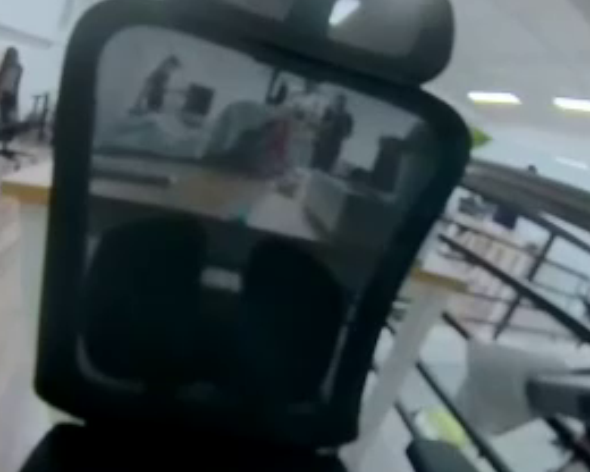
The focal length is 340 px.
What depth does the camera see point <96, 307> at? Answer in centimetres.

39.6

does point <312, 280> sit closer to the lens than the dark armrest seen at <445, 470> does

No.

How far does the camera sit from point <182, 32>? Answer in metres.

0.405

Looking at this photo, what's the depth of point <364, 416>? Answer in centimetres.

73.6

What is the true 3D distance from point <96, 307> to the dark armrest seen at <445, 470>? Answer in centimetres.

44.1

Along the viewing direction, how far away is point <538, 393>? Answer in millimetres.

197

